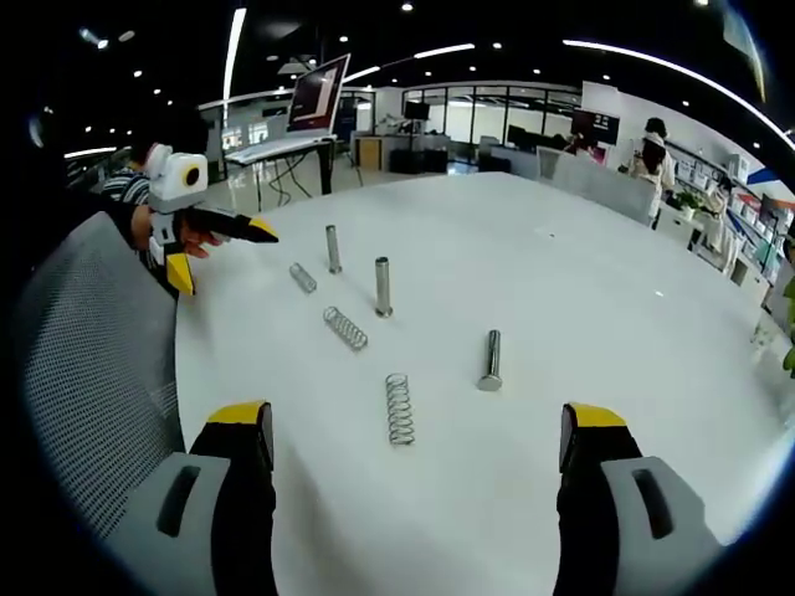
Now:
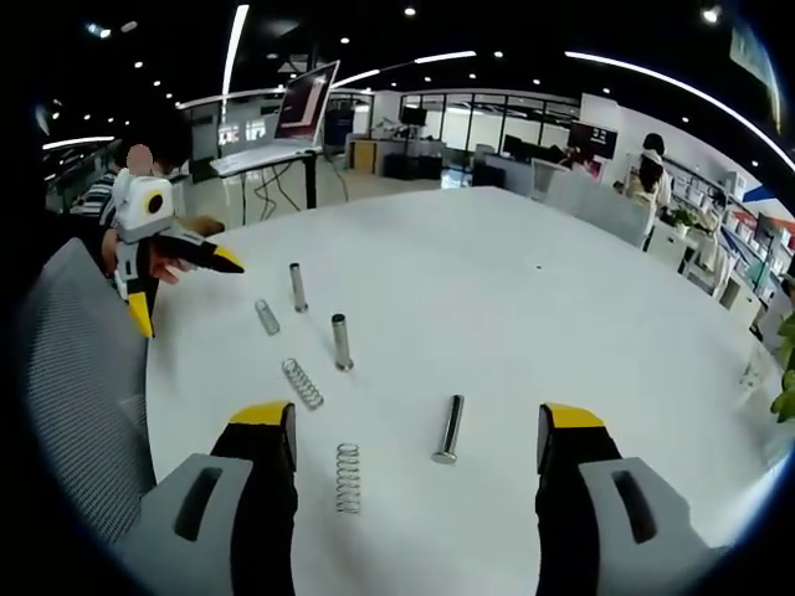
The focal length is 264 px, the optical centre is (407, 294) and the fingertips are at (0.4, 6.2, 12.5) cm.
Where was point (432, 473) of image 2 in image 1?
[478, 400]
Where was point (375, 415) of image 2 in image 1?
[419, 350]
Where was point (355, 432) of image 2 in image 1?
[402, 366]
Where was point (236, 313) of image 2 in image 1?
[270, 278]
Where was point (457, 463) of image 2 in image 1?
[502, 390]
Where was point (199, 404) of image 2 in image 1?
[236, 358]
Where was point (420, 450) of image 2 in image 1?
[465, 378]
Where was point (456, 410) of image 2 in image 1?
[494, 341]
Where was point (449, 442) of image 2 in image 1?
[492, 366]
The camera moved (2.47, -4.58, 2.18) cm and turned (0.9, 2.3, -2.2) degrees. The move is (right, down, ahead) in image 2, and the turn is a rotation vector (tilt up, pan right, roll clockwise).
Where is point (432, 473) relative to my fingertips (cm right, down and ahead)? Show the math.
Same point in image 1: (478, 400)
Lens distortion: too large to triangulate
Estimated depth ≈ 15.2 cm
Right of the camera ≈ 1.8 cm
Down from the camera ≈ 12.5 cm
From the fingertips = (right, down, depth) - fingertips = (1.8, 12.5, 15.2) - (0.4, 6.2, 12.5) = (1.4, 6.3, 2.7) cm
Between the fingers? no
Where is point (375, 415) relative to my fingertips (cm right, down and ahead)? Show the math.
Same point in image 1: (419, 350)
Lens distortion: too large to triangulate
Estimated depth ≈ 19.1 cm
Right of the camera ≈ -2.5 cm
Down from the camera ≈ 9.6 cm
From the fingertips = (right, down, depth) - fingertips = (-2.5, 9.6, 19.1) - (0.4, 6.2, 12.5) = (-2.9, 3.4, 6.6) cm
Between the fingers? no
